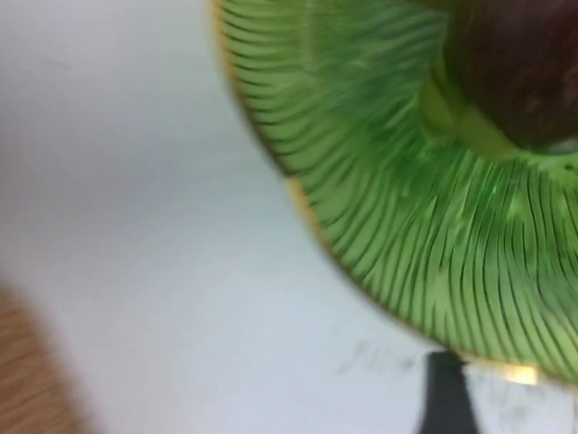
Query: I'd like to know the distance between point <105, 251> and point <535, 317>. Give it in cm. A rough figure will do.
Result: Estimated: 16 cm.
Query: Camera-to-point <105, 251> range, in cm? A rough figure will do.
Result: Estimated at 25 cm.
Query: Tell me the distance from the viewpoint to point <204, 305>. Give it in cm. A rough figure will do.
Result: About 24 cm.
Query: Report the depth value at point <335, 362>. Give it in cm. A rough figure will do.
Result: Roughly 23 cm.
